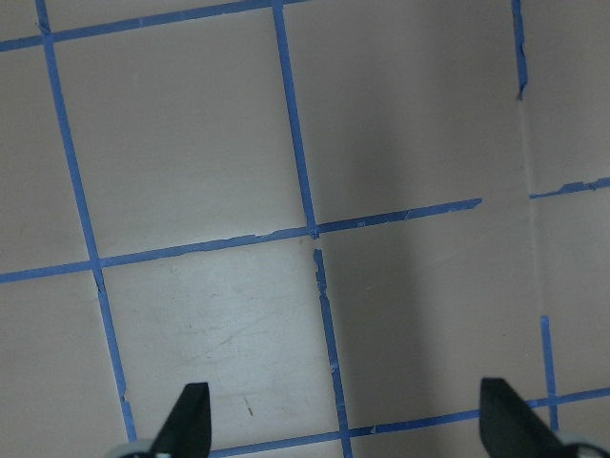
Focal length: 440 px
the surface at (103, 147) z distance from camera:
468 mm
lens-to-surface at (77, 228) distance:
478 mm
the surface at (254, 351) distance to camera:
497 mm
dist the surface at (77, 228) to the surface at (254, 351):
236 mm
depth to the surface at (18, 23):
452 mm
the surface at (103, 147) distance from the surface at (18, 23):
151 mm
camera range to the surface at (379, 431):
510 mm
